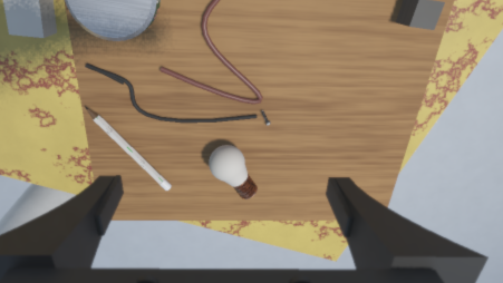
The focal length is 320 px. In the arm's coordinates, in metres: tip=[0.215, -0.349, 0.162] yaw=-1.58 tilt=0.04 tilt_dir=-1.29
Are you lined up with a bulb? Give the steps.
Bulb: pixel (232, 171)
Going straight down, the gripper lands at: (216, 44)
Gap right in the picture ≈ 0.016 m
Gap up in the picture ≈ -0.138 m
Picture right, in the arm's axes = (cos(yaw), sin(yaw)) = (cos(-1.58), sin(-1.58)) = (-0.009, -1.000)
Picture up, in the arm's axes = (-sin(yaw), cos(yaw)) = (1.000, -0.009)
Move = gap right * picture right + gap up * picture up = 0.016 * (-0.009, -1.000) + (-0.138) * (1.000, -0.009) = (-0.138, -0.015) m
Goal = tip + move = (0.215, -0.349) + (-0.138, -0.015) = (0.077, -0.364) m
Length of the move = sqrt((-0.138)^2 + (-0.015)^2) = 0.139 m
Lined up (within 0.02 m)? 0.139 >= 0.02, so no
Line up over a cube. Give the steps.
Cube: pixel (419, 12)
Going straight down, the gripper lands at: (216, 44)
Gap right in the picture ≈ 0.204 m
Gap up in the picture ≈ 0.038 m
Picture right, in the arm's axes = (cos(yaw), sin(yaw)) = (cos(-1.58), sin(-1.58)) = (-0.009, -1.000)
Picture up, in the arm's axes = (-sin(yaw), cos(yaw)) = (1.000, -0.009)
Move = gap right * picture right + gap up * picture up = 0.204 * (-0.009, -1.000) + 0.038 * (1.000, -0.009) = (0.036, -0.204) m
Goal = tip + move = (0.215, -0.349) + (0.036, -0.204) = (0.251, -0.553) m
Length of the move = sqrt(0.036^2 + (-0.204)^2) = 0.207 m
Already lined up (within 0.02 m)? 0.207 >= 0.02, so no
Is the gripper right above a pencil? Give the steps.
Pencil: pixel (128, 149)
Going straight down, the gripper lands at: (216, 44)
Gap right in the picture ≈ -0.109 m
Gap up in the picture ≈ -0.127 m
Picture right, in the arm's axes = (cos(yaw), sin(yaw)) = (cos(-1.58), sin(-1.58)) = (-0.009, -1.000)
Picture up, in the arm's axes = (-sin(yaw), cos(yaw)) = (1.000, -0.009)
Move = gap right * picture right + gap up * picture up = -0.109 * (-0.009, -1.000) + (-0.127) * (1.000, -0.009) = (-0.126, 0.110) m
Goal = tip + move = (0.215, -0.349) + (-0.126, 0.110) = (0.089, -0.239) m
Length of the move = sqrt((-0.126)^2 + 0.110^2) = 0.167 m
Lined up (within 0.02 m)? 0.167 >= 0.02, so no
